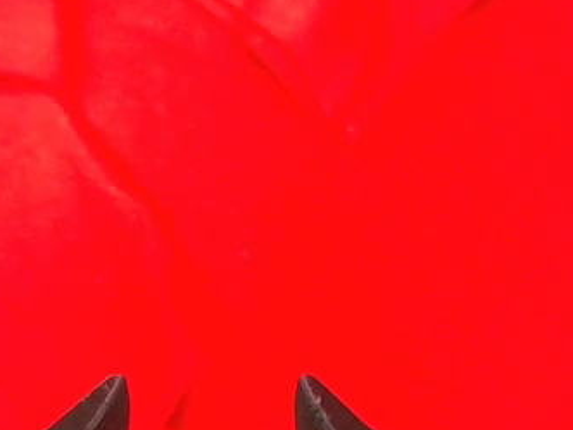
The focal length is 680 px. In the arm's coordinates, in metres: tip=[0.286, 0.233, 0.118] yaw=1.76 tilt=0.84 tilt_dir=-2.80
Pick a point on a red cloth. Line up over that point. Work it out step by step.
Red cloth: at (420, 145)
Spot straight below the gripper: (261, 344)
Gap right in the picture ≈ 0.055 m
Gap up in the picture ≈ 0.070 m
Picture right, in the arm's axes = (cos(yaw), sin(yaw)) = (cos(1.76), sin(1.76)) = (-0.188, 0.982)
Picture up, in the arm's axes = (-sin(yaw), cos(yaw)) = (-0.982, -0.188)
Move = gap right * picture right + gap up * picture up = 0.055 * (-0.188, 0.982) + 0.070 * (-0.982, -0.188) = (-0.079, 0.041) m
Target = tip + move = (0.286, 0.233) + (-0.079, 0.041) = (0.207, 0.274) m
Length of the move = sqrt((-0.079)^2 + 0.041^2) = 0.089 m
Lined up before the move (within 0.02 m)? 0.089 >= 0.02, so no
